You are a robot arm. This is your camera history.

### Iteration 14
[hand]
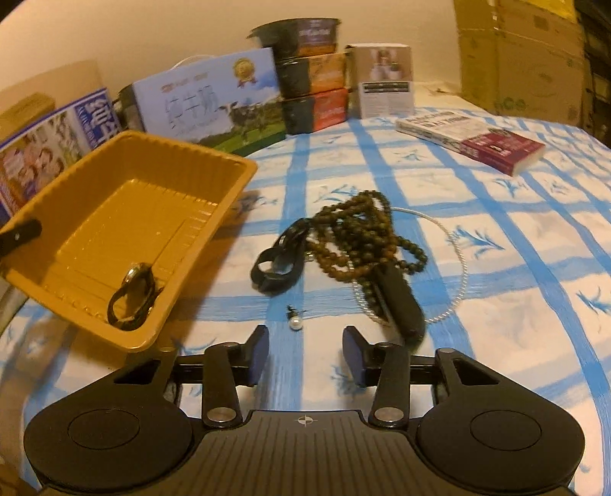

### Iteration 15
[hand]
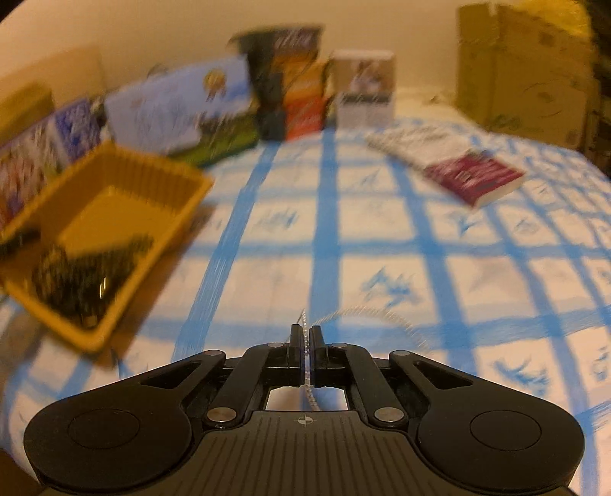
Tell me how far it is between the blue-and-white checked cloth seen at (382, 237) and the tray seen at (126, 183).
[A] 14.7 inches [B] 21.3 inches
A
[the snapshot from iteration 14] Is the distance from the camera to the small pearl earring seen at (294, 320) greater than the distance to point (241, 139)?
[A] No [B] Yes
A
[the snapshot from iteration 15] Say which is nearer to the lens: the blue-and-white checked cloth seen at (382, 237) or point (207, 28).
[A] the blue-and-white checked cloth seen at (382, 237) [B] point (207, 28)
A
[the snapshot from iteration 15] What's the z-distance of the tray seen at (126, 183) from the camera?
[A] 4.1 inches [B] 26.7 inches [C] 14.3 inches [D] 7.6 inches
C
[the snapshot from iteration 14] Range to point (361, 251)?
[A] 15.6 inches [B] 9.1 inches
B
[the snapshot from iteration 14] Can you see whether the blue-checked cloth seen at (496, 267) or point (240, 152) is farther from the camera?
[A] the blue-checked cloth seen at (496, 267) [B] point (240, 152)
B
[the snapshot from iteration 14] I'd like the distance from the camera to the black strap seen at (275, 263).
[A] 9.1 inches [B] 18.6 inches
A
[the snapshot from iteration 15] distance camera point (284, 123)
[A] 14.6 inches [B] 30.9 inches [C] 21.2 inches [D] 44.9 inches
C
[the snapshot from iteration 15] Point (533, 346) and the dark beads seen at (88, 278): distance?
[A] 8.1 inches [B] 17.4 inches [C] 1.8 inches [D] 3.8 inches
B
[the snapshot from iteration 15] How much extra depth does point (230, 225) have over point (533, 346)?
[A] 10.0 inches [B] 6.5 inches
B
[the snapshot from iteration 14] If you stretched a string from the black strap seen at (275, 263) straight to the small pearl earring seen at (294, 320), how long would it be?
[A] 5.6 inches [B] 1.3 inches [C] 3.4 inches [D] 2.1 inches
D
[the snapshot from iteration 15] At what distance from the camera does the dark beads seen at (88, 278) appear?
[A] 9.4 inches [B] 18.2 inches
A
